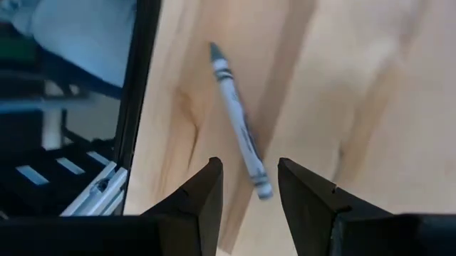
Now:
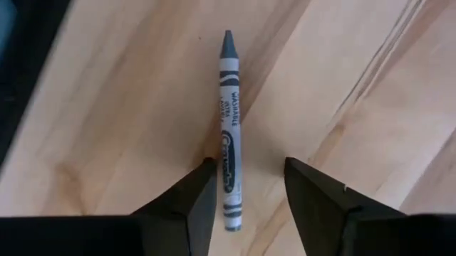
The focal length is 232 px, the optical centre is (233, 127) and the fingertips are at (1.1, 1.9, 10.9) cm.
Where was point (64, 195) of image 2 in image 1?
[181, 112]
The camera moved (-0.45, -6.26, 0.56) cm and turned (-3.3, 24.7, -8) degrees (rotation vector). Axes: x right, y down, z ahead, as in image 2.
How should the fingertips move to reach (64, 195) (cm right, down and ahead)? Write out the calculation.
Match in image 1: (181, 112)
Lens distortion: small
Corrected for the turn = (181, 112) rotated by (3.3, -24.7, 8) degrees = (60, 76)
Shift in y = 76 - 195 = -119 px
Pixels from centre = 76 - 127 = -51 px
Depth = (focal length * move down - pixels from centre * move ahead) / shift = (232 * (-6.26) - (-51) * 0.56) / (-119) = (-1452.32 - (-28.56)) / (-119) = -1423.76 / (-119) = 12.0 cm
Right of the camera ~ -8.9 cm
Down from the camera ~ 3.6 cm
From the fingertips = (right, down, depth) - fingertips = (-8.9, 3.6, 12.0) - (1.1, 1.9, 10.9) = (-10.0, 1.7, 1.1) cm
Between the fingers? no
